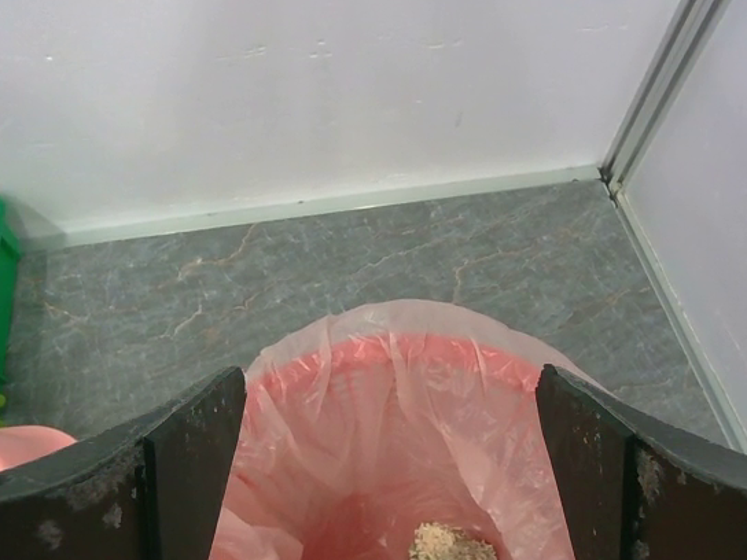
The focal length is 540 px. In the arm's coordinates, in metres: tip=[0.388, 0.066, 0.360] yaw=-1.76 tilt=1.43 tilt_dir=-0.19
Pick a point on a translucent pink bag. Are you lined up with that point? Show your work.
Translucent pink bag: pixel (390, 423)
Spot straight below the gripper: (390, 552)
Error right in the image ~ 0.001 m
Error up in the image ~ 0.047 m
Image right, in the arm's axes = (cos(yaw), sin(yaw)) = (cos(-1.76), sin(-1.76)) = (-0.188, -0.982)
Image up, in the arm's axes = (-sin(yaw), cos(yaw)) = (0.982, -0.188)
Move = error right * image right + error up * image up = 0.001 * (-0.188, -0.982) + 0.047 * (0.982, -0.188) = (0.046, -0.010) m
Target = tip + move = (0.388, 0.066) + (0.046, -0.010) = (0.434, 0.056) m
Length of the move = sqrt(0.046**2 + (-0.010)**2) = 0.047 m
Lined up (within 0.02 m)? 0.047 >= 0.02, so no
